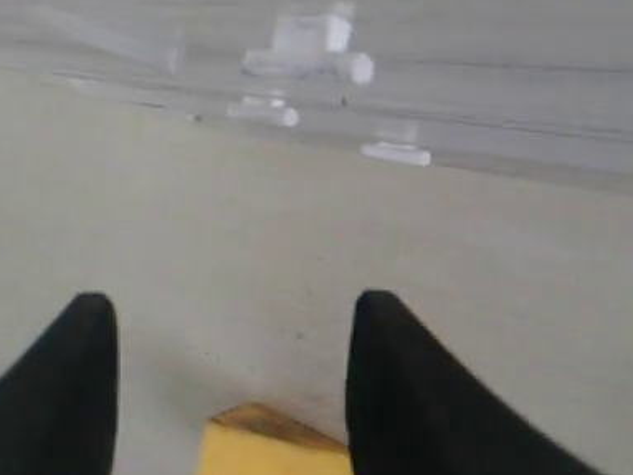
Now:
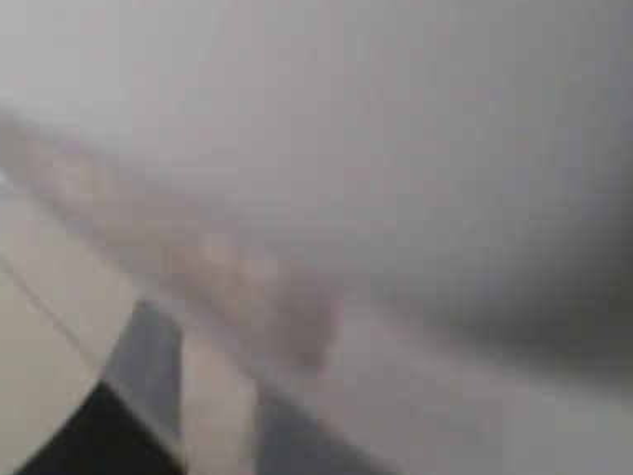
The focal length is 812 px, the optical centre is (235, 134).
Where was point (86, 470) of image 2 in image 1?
on the gripper
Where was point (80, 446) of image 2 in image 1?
on the gripper
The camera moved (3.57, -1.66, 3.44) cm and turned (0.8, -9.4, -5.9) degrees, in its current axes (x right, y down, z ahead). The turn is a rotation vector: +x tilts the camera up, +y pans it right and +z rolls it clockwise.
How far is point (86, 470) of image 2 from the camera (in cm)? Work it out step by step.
Match in image 1: it moves with the camera, so can't triangulate
Estimated depth ≈ 7.2 cm
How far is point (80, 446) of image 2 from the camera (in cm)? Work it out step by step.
Match in image 1: it moves with the camera, so can't triangulate
Estimated depth ≈ 7.6 cm
